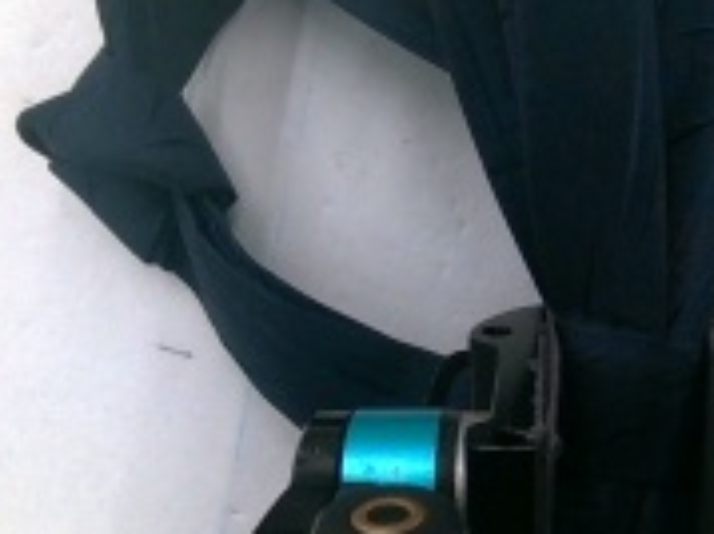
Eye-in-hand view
(1) I'm trying to tell which is farther from the camera, point <452, 141> or point <628, 137>.
[1] point <452, 141> [2] point <628, 137>
Solution: [1] point <452, 141>
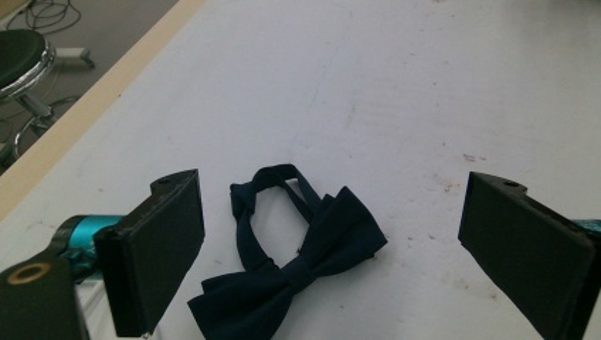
(2) I'm trying to tell which is farther from the camera, point <95, 68> or point <339, 101>.
[1] point <95, 68> [2] point <339, 101>
Solution: [1] point <95, 68>
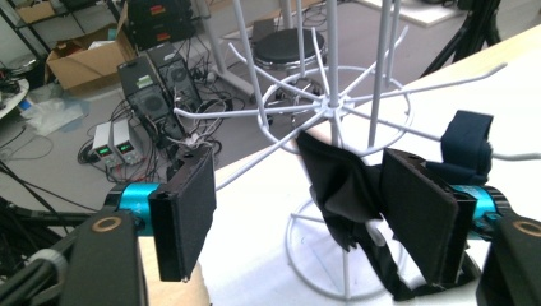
(3) I'm trying to tell which is farther from the camera, point <476, 27> or the strap @ <338, 191>.
[1] the strap @ <338, 191> [2] point <476, 27>
Solution: [2] point <476, 27>
